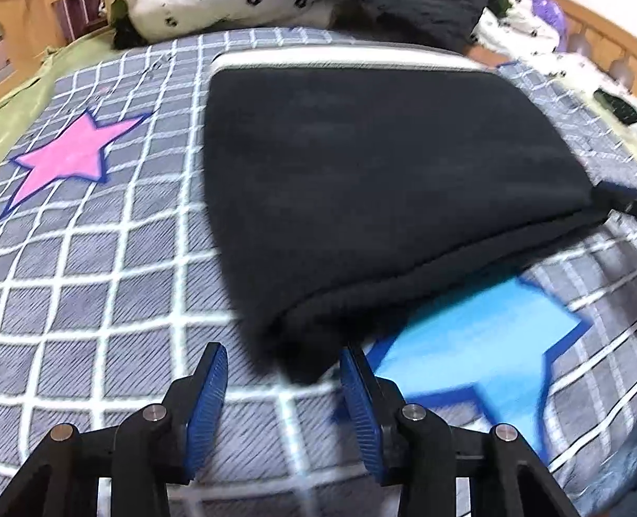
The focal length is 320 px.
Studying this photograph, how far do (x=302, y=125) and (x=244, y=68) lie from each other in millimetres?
105

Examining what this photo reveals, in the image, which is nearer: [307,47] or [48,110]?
[307,47]

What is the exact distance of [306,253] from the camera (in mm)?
129

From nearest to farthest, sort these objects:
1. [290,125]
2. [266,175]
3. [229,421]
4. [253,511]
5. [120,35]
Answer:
[253,511] < [229,421] < [266,175] < [290,125] < [120,35]

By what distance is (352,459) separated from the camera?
0.102m

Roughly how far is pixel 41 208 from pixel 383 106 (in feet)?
0.908

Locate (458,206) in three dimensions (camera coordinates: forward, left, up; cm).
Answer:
(15.1, -7.1, 2.6)

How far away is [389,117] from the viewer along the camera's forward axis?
0.206 m

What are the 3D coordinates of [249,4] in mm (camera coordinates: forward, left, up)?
(438, 109, 462)

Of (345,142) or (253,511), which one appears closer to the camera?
(253,511)

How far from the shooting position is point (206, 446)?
0.250 feet

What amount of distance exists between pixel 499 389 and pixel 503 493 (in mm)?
90

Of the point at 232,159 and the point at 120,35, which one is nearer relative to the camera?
the point at 232,159

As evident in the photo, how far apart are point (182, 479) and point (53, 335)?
125mm

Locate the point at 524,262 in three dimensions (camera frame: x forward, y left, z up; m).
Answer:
(0.168, -0.127, -0.001)

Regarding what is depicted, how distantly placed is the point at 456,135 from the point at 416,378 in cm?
16.3

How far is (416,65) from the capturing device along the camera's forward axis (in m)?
0.265

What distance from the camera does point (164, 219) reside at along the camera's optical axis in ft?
0.591

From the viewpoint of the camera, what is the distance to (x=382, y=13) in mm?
432

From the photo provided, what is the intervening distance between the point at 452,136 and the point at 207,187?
164mm

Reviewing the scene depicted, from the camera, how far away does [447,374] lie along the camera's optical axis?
12.8 cm

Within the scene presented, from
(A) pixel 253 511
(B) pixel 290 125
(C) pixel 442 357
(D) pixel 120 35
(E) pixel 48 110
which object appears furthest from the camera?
(D) pixel 120 35

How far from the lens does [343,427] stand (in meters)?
0.112
